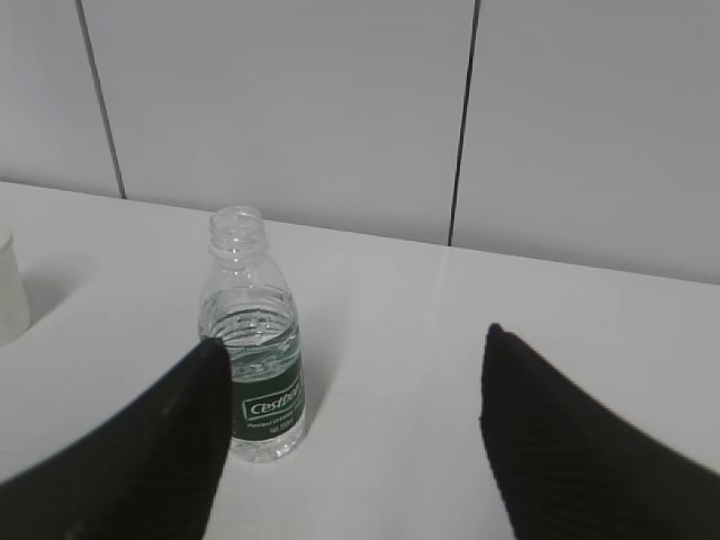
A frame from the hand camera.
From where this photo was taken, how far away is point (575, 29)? 0.473 metres
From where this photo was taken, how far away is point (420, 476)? 0.367 metres
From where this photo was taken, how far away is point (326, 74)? 0.555 metres
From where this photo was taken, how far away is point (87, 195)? 0.702 metres
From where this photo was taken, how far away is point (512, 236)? 0.597 metres
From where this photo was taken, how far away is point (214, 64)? 0.582 metres
